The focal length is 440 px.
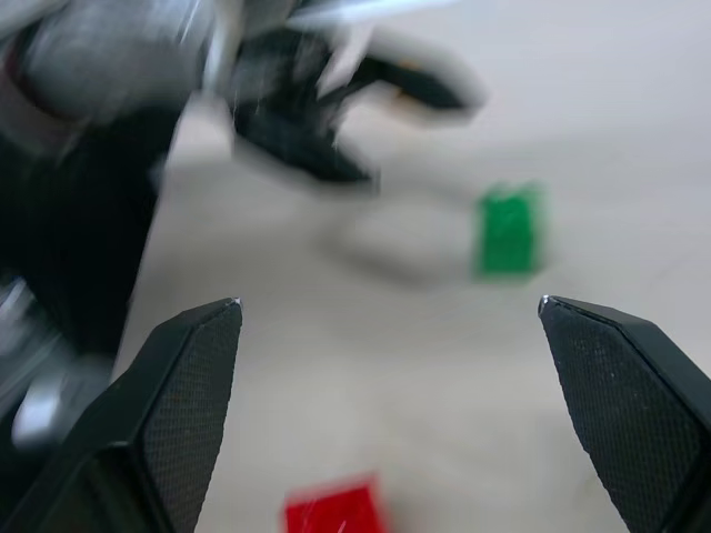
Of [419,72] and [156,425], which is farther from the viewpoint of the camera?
[419,72]

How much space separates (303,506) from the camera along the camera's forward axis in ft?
0.458

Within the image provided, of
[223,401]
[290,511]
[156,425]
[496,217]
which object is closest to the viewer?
[156,425]

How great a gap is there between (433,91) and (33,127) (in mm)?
252

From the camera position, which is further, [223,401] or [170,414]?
[223,401]

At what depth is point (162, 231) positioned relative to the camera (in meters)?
0.336

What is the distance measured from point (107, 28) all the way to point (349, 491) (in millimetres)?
253

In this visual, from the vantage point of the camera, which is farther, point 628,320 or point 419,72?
point 419,72

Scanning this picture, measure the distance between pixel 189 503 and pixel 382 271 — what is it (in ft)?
0.645

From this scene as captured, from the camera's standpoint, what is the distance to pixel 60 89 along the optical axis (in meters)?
0.253

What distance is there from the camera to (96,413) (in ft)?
0.202

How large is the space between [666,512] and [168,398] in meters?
0.074

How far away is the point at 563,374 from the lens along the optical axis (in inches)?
3.63

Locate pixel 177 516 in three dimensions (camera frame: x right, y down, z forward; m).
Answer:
(-0.026, 0.038, 0.065)

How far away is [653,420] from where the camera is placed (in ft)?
0.215

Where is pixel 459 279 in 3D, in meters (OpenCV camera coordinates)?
(0.061, 0.007, 0.244)

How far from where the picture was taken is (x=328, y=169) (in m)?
0.220

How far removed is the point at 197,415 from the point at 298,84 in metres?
0.202

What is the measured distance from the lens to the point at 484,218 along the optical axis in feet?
0.756

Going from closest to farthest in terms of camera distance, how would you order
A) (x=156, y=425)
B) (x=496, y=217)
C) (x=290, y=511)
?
(x=156, y=425) < (x=290, y=511) < (x=496, y=217)

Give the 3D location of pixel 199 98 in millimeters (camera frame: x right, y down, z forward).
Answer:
(-87, -97, 252)

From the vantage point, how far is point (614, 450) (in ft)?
0.244
